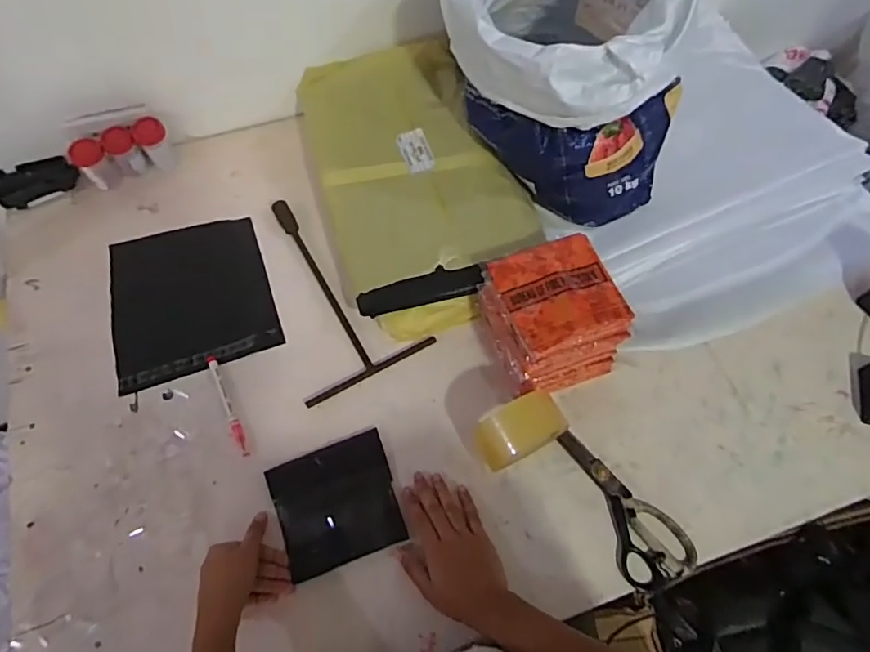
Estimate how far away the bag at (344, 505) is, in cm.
61.5
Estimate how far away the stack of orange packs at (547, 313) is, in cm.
65.7
